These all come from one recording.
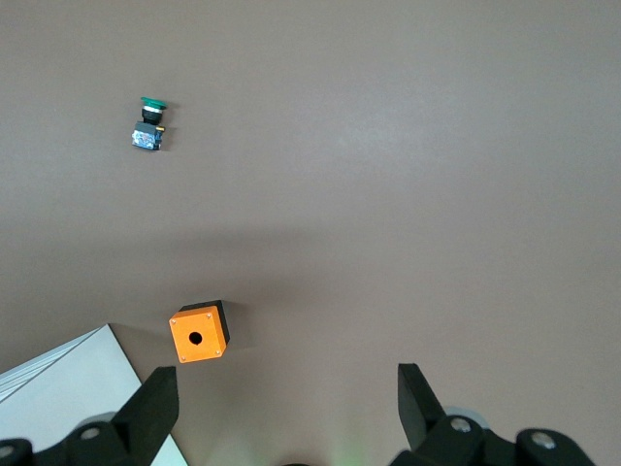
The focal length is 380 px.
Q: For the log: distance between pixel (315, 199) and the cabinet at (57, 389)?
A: about 46.4cm
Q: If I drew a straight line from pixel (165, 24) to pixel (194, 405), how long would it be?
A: about 66.5cm
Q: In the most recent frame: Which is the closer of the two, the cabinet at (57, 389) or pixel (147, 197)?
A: the cabinet at (57, 389)
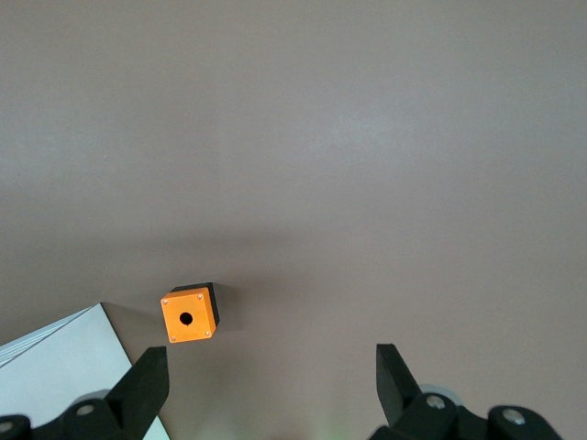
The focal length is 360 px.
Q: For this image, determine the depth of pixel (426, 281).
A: about 63.4cm
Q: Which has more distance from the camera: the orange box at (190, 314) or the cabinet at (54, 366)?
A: the orange box
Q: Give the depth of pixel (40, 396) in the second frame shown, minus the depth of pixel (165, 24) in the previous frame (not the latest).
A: -13.4cm
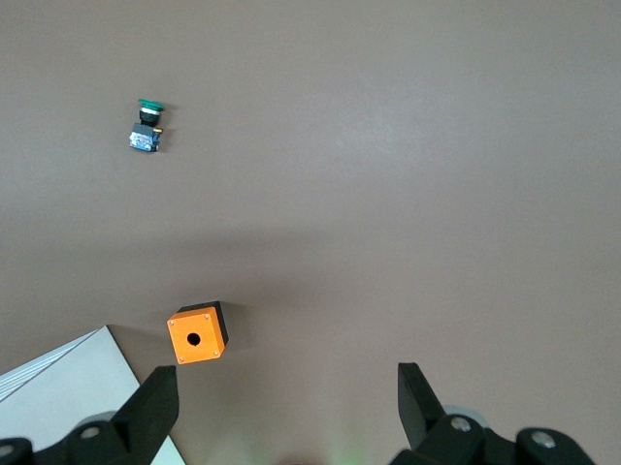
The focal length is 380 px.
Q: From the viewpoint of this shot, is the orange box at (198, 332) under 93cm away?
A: yes
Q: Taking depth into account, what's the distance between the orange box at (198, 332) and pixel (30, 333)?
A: about 34.2cm
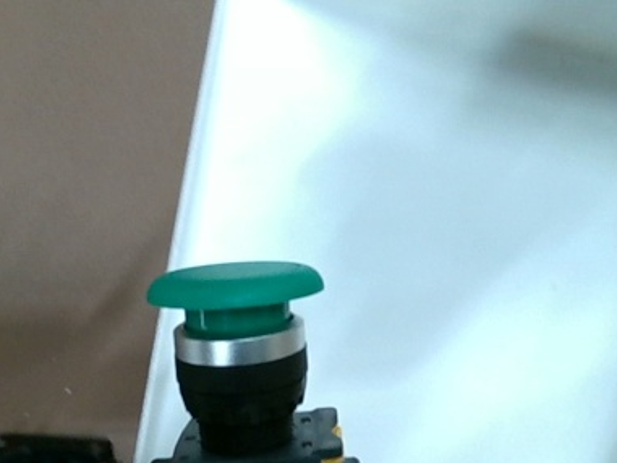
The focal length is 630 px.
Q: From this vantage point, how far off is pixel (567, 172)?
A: about 23.6cm
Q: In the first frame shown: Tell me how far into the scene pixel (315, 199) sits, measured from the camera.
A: about 63.5cm
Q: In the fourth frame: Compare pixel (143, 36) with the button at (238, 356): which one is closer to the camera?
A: the button at (238, 356)
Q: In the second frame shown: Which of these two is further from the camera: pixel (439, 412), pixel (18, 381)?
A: pixel (18, 381)
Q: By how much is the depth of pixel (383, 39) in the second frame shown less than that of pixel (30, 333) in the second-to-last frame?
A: 10.3cm
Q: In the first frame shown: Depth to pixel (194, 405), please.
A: about 70.3cm
